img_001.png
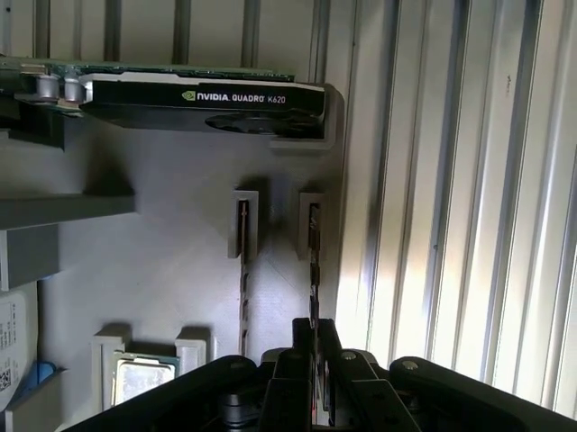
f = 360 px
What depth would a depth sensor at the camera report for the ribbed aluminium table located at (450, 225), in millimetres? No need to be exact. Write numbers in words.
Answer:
Two hundred eight millimetres.
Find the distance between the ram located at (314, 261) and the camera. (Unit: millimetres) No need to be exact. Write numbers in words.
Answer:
One hundred ninety-eight millimetres.
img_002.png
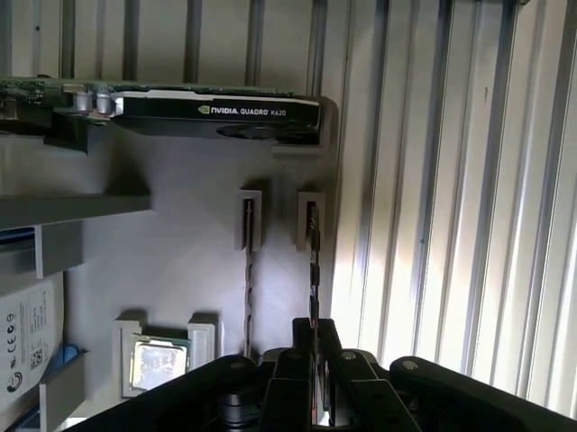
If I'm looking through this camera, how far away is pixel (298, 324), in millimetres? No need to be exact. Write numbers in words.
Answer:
One hundred fifty-six millimetres.
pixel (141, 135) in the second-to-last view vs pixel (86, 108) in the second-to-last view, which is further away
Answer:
Pixel (141, 135) in the second-to-last view.
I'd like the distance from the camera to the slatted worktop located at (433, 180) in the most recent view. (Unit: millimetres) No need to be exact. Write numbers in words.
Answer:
Two hundred twenty-eight millimetres.
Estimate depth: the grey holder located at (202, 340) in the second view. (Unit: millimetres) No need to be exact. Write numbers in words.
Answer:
Two hundred twenty-one millimetres.
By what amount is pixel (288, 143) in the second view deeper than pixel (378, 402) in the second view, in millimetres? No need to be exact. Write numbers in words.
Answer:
One hundred thirty-five millimetres.
